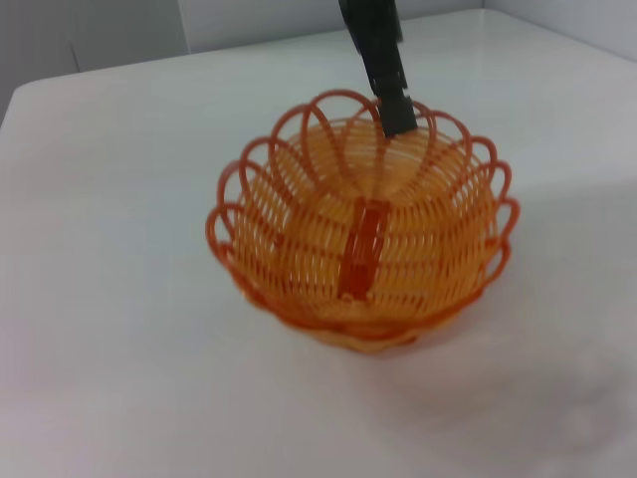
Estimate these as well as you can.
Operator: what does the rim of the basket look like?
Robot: It's edged with a row of overlapping open loops.
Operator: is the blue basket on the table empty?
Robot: The basket isn't blue, it's orange, and there's a reddish-brown piece visible at its middle.
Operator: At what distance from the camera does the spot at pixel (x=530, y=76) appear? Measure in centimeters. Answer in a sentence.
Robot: That's 55.1 centimeters.
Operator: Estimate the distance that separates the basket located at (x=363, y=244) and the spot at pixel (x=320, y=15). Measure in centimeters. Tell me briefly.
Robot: Looks like 54.3 centimeters.
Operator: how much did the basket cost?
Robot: Can't tell the price from a photo.
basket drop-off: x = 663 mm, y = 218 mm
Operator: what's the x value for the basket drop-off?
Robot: 663 mm
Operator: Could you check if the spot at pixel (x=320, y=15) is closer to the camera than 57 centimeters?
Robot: no
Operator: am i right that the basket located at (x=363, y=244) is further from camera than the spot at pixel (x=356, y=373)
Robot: yes
